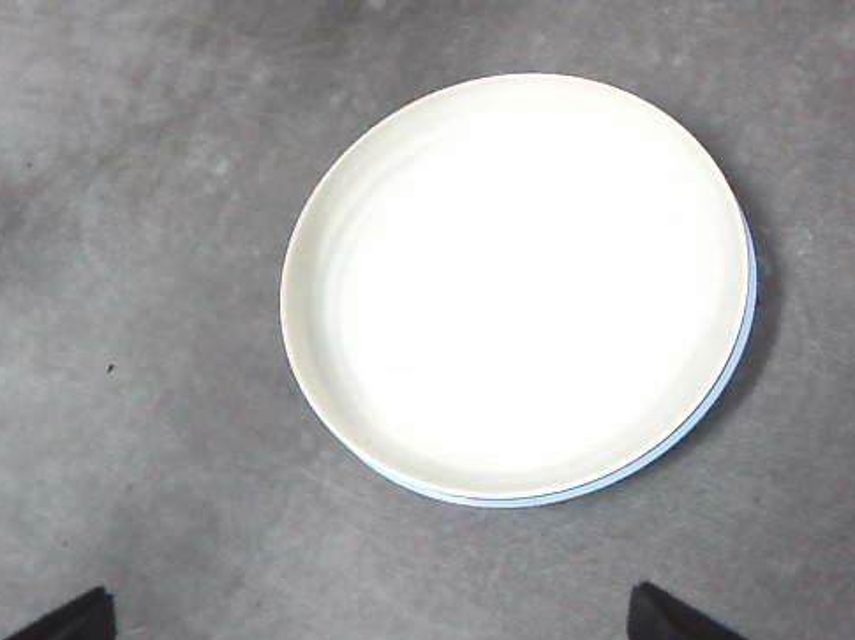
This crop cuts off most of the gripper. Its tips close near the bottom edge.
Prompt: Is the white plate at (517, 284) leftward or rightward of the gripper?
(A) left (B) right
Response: (B) right

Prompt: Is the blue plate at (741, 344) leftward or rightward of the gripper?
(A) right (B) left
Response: (A) right

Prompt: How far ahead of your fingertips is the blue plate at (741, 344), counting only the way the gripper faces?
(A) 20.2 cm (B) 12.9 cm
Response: (A) 20.2 cm

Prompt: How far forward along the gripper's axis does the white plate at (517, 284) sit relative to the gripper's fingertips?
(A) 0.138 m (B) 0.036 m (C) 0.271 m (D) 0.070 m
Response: (C) 0.271 m

